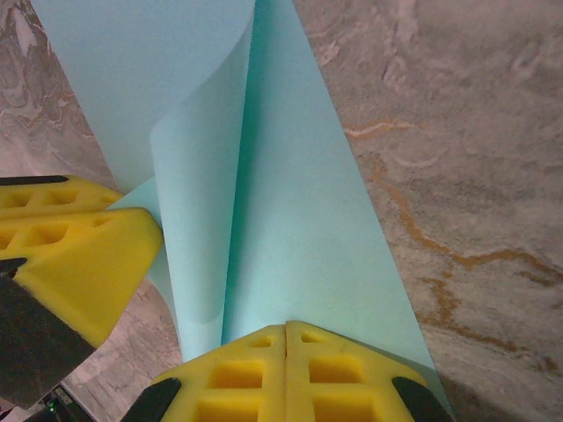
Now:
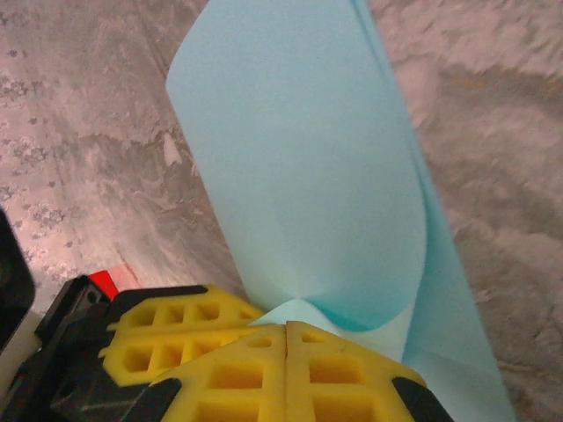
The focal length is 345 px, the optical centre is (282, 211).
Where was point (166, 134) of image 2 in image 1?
[15, 11]
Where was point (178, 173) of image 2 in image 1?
[36, 61]
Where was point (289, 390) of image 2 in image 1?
on the gripper
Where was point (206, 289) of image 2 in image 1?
[66, 179]
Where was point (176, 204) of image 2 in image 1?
[41, 105]
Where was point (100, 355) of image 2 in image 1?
out of view
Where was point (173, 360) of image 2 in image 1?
[5, 238]
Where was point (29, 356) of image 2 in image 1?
out of view
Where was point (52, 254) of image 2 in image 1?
out of view
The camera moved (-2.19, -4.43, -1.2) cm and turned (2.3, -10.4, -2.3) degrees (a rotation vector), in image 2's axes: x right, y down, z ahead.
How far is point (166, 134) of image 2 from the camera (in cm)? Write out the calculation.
Same point in image 1: (15, 11)
Lens distortion: small
With the camera's turn undone = (15, 11) rotated by (-2.3, 10.4, 2.3) degrees = (114, 41)
Disparity in y = 41 - 134 = -93 px
Pixels from centre = 41 - 211 = -170 px
Depth = (focal length × move down - pixels from centre × move ahead) / disparity = (345 × (-4.43) - (-170) × (-1.2)) / (-93) = (-1528.35 - 204) / (-93) = -1732.35 / (-93) = 18.6 cm
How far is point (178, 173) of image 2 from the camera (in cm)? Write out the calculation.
Same point in image 1: (36, 61)
Lens distortion: small
With the camera's turn undone = (36, 61) rotated by (-2.3, 10.4, 2.3) degrees = (128, 84)
Disparity in y = 84 - 173 = -89 px
Pixels from centre = 84 - 211 = -127 px
Depth = (focal length × move down - pixels from centre × move ahead) / disparity = (345 × (-4.43) - (-127) × (-1.2)) / (-89) = (-1528.35 - 152.4) / (-89) = -1680.75 / (-89) = 18.9 cm
